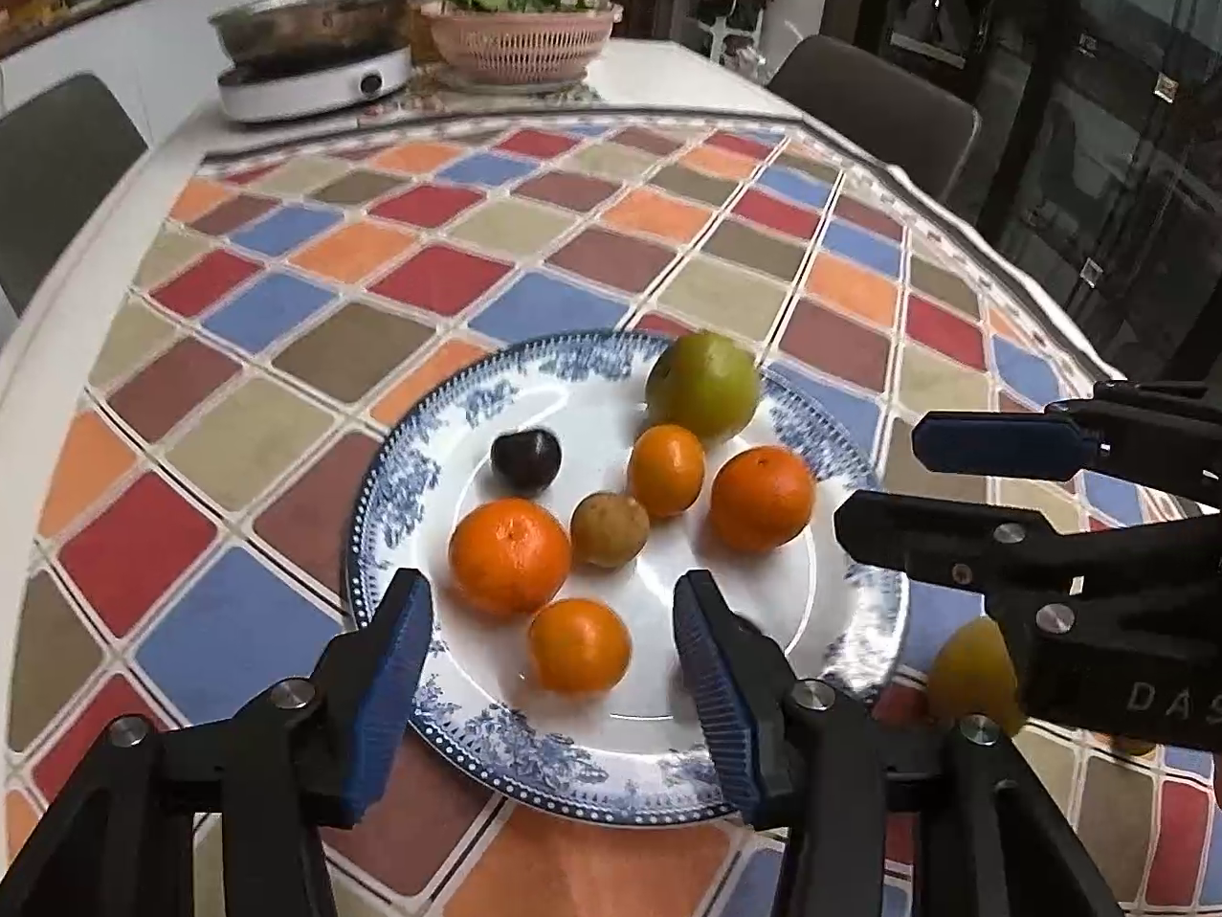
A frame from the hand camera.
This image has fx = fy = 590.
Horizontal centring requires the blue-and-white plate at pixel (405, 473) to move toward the right.
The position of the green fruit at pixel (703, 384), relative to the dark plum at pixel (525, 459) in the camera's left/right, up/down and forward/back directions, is 69mm to the right, 29mm up and 2mm forward.
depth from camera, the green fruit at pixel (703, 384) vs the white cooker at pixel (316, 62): closer
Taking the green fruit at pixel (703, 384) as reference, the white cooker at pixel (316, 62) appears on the left side in the photo.
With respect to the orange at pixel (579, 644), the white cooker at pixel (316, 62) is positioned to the left in the frame.
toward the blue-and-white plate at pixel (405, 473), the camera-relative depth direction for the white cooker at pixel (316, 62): closer
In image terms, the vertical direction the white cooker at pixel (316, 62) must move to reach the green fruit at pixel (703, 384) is down.
